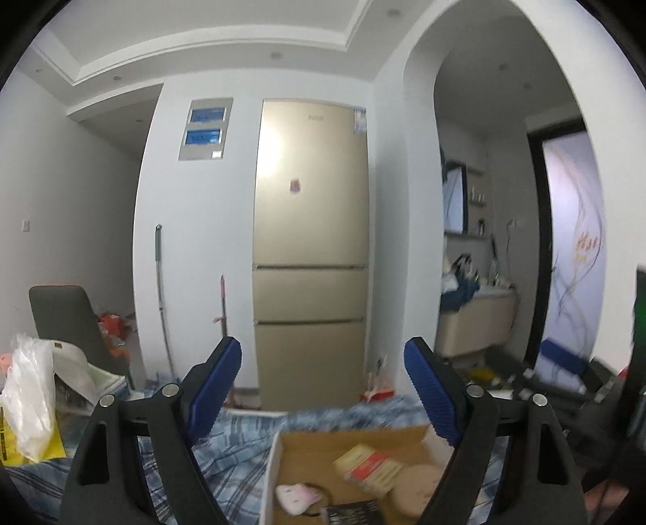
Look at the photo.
What distance separates pixel (x=428, y=156) from pixel (x=333, y=268)?
(A) 88 cm (B) 46 cm
Answer: A
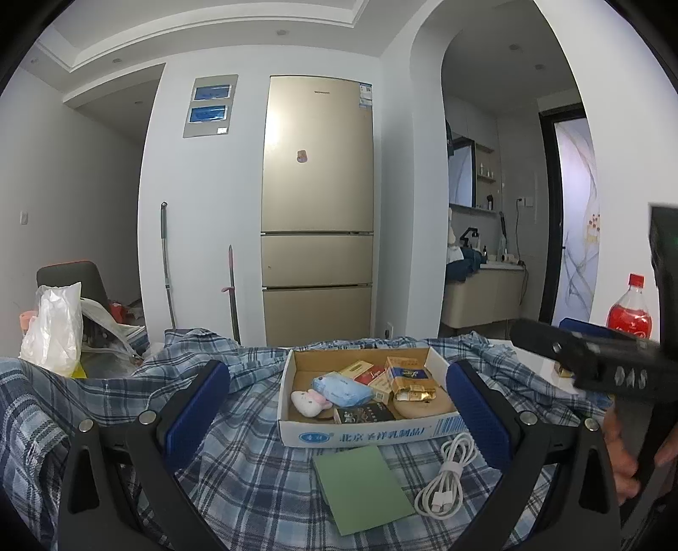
What distance separates pixel (x=159, y=302) from pixel (x=137, y=297)?
(A) 214 cm (B) 359 cm
Answer: A
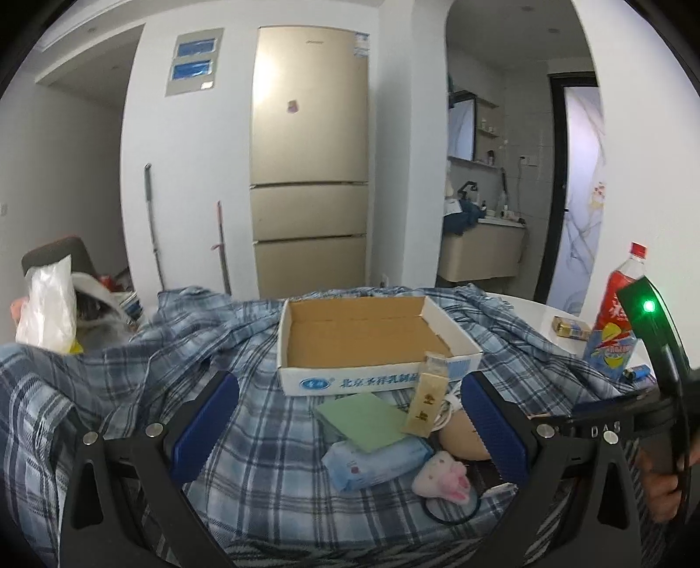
What distance separates pixel (x=237, y=445) from pixel (x=296, y=411)?
(A) 8 cm (B) 5 cm
Answer: A
